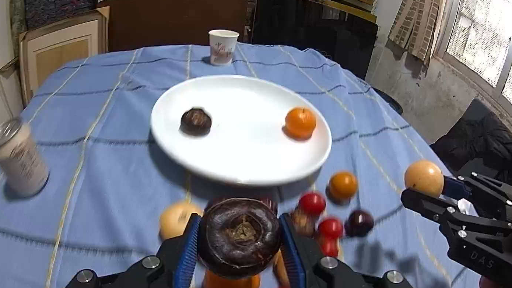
What's the z-distance of the small dark fruit located at <196, 121> from the camera?
Options: 29.7 centimeters | 15.7 centimeters | 4.4 centimeters | 8.3 centimeters
29.7 centimeters
What width must the gripper clear to close on the small dark fruit located at <196, 121>?
Options: 4.2 centimeters | 7.2 centimeters
4.2 centimeters
distance camera the paper cup
Options: 32.8 centimeters | 22.3 centimeters | 48.2 centimeters
48.2 centimeters
Which one is more distant from the lens: the white plate or the counter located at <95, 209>?
Options: the counter | the white plate
the white plate
Okay, the orange fruit located at <300, 122> versus the dark brown fruit located at <241, 238>: which one's closer to the camera?
Options: the orange fruit | the dark brown fruit
the dark brown fruit
